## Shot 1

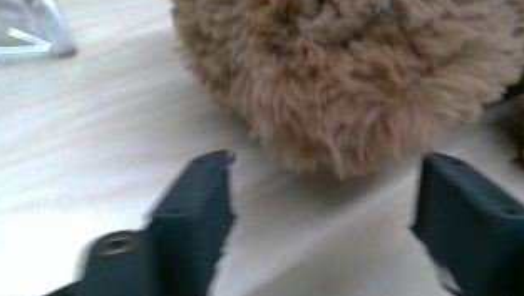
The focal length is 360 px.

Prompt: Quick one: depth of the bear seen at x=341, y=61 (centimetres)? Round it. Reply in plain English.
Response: Approximately 7 centimeters.

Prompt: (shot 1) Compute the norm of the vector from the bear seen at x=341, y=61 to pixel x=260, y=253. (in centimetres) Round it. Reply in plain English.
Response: It comes to 8 centimeters.

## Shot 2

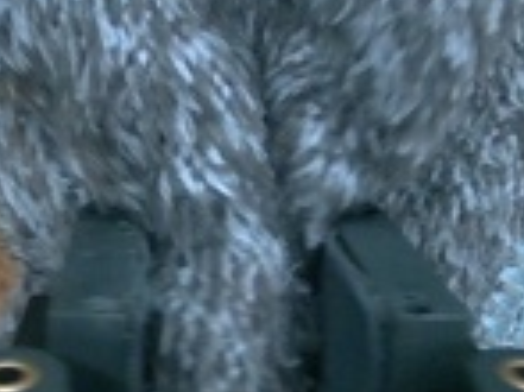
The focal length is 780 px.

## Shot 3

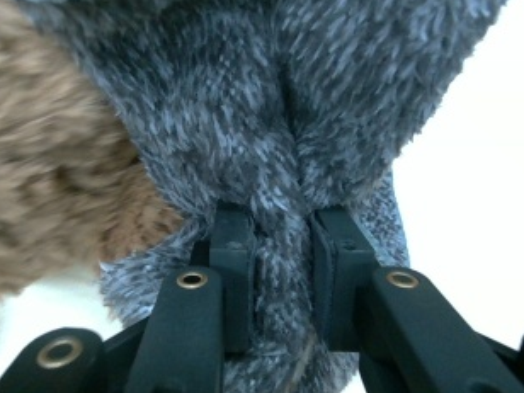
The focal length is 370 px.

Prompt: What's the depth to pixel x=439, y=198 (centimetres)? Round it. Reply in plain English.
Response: It's about 19 centimeters away.

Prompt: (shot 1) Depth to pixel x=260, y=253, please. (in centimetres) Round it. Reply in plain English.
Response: 13 centimeters from the camera.

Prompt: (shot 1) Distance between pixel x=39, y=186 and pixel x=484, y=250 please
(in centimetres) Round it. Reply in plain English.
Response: About 15 centimeters.

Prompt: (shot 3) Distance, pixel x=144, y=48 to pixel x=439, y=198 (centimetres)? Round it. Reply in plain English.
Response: It's about 16 centimeters.

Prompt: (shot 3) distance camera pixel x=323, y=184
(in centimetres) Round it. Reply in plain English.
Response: Pixel x=323, y=184 sits about 9 centimeters away.

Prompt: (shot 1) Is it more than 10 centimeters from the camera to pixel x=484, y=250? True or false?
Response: False

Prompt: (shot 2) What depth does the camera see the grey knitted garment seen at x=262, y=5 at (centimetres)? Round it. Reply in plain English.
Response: Around 9 centimeters.

